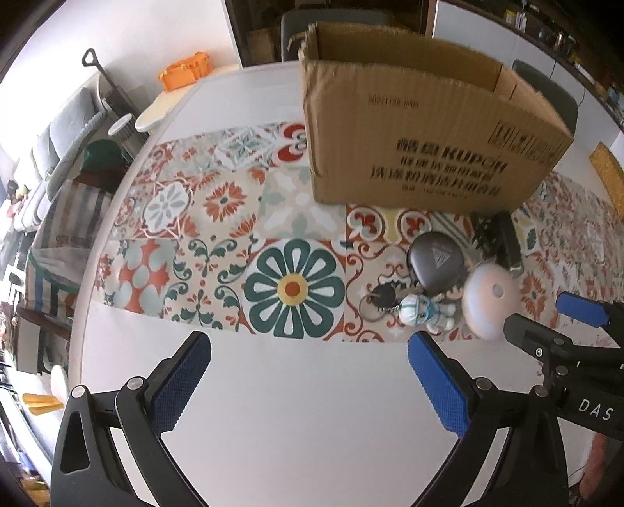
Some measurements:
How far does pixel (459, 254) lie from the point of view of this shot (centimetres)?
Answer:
18.3 cm
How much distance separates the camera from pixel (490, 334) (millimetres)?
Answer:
156 mm
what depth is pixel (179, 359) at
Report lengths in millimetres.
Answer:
79 mm
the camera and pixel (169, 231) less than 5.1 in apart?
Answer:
no
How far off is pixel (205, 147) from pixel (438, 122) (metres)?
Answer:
0.315 m
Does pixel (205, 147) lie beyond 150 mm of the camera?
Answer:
yes
